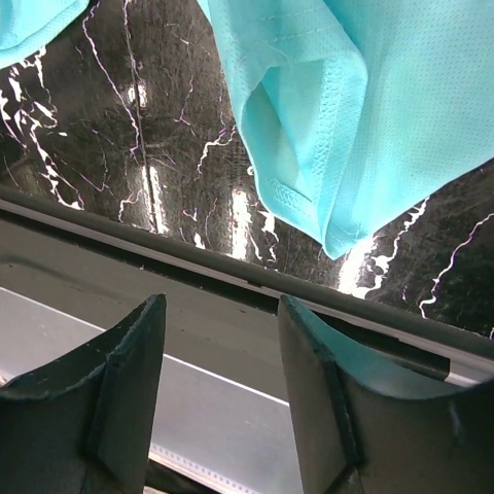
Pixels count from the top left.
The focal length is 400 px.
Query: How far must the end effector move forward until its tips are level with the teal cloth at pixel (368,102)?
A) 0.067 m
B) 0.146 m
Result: A)
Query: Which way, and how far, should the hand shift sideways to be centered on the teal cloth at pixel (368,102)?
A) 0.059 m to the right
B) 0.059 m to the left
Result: A)
